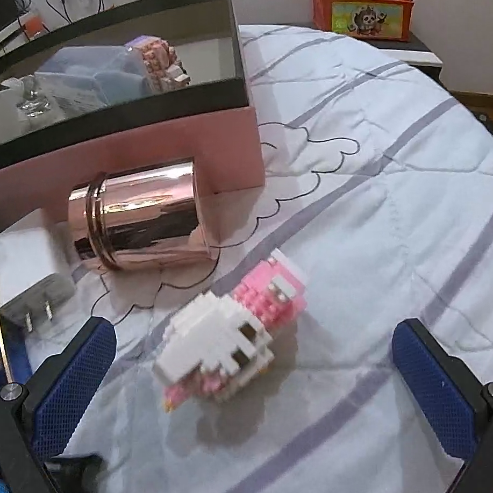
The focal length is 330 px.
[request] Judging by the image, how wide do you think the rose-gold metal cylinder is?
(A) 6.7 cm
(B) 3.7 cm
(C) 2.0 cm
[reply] B
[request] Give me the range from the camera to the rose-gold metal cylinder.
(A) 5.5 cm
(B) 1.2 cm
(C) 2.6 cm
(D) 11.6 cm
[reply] D
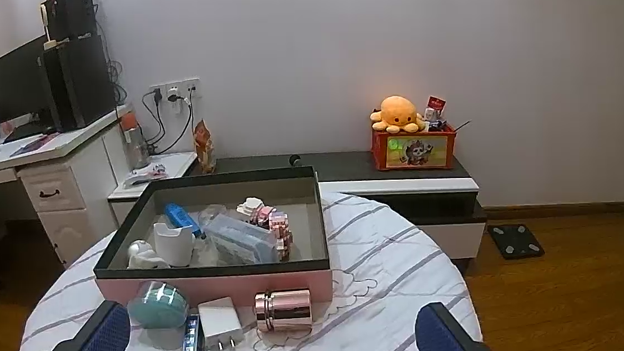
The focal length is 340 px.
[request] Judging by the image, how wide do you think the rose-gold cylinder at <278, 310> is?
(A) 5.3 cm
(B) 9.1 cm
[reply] A
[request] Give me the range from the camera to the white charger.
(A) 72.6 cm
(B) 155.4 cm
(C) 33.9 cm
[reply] C
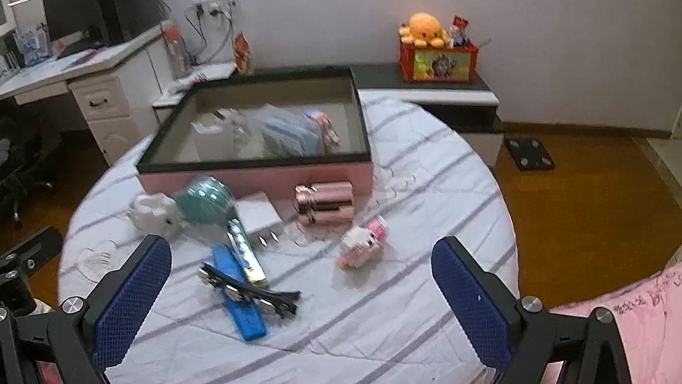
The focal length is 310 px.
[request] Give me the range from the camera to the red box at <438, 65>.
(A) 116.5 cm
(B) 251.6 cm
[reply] A
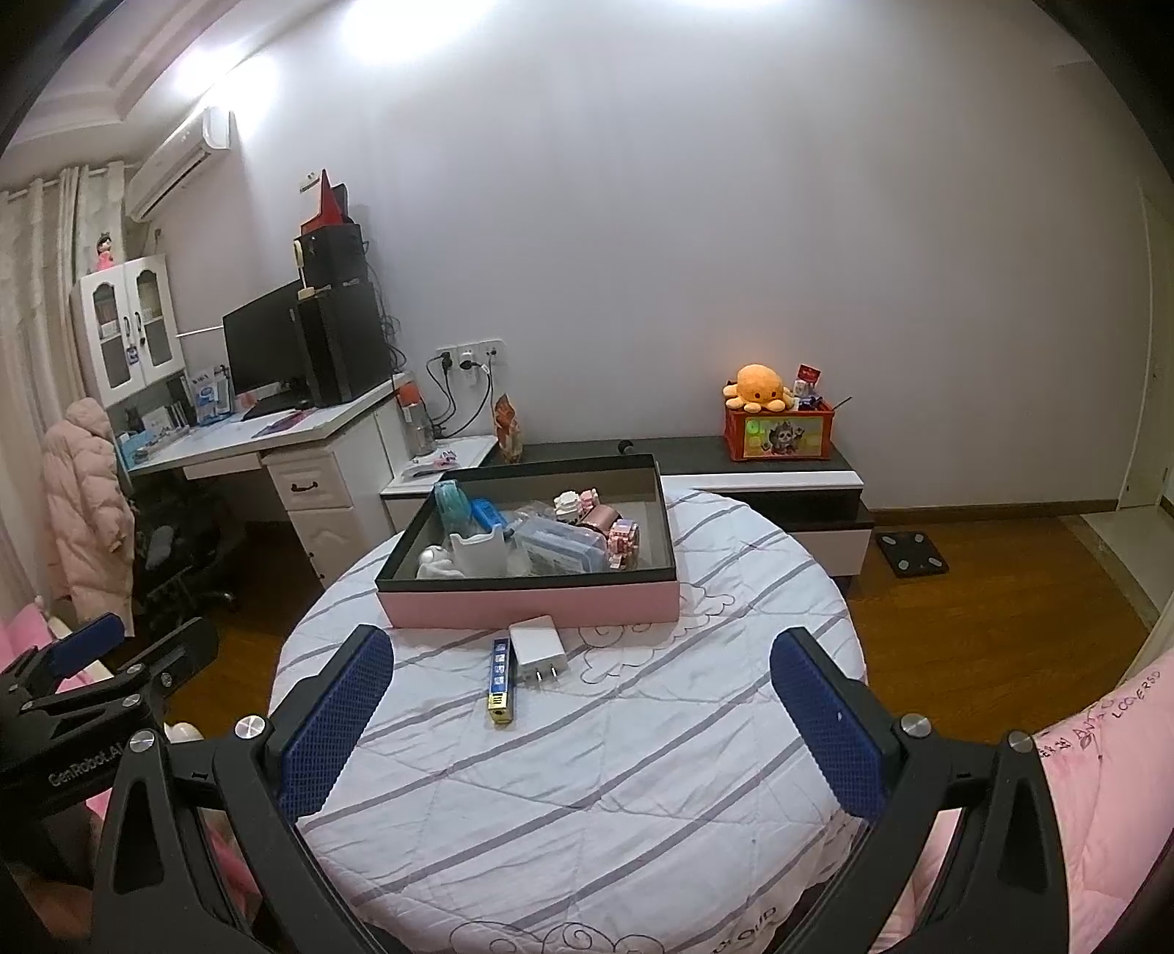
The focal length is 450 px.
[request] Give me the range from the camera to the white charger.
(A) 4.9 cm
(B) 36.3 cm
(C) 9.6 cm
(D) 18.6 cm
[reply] B
